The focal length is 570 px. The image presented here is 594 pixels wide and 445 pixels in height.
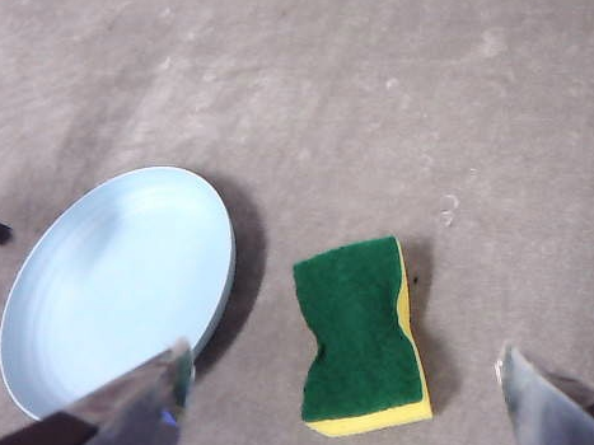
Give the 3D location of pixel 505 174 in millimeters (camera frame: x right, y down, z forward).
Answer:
(130, -30, 350)

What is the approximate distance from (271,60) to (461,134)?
8.04 inches

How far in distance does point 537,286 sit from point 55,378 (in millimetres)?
329

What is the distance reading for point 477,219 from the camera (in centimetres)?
34.3

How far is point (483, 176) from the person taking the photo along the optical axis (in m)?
0.36

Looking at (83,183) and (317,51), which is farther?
(83,183)

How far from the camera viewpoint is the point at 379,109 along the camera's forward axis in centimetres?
42.5

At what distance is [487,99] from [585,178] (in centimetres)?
9.3

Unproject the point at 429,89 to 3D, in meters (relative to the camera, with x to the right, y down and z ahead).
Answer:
(0.096, -0.096, 0.413)

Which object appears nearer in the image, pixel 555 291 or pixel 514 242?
pixel 555 291

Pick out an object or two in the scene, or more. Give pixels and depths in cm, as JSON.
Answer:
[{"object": "sponge", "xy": [358, 333], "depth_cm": 30.3}, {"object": "plate", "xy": [108, 286], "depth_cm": 44.8}]

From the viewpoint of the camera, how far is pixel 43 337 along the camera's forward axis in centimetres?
44.3

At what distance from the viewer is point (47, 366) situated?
16.73 inches

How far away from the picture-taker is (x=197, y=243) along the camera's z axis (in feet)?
1.41

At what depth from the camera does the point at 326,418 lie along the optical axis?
0.951 feet

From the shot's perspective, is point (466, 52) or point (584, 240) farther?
point (466, 52)

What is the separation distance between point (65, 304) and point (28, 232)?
12.3cm

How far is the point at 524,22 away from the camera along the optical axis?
40.4cm
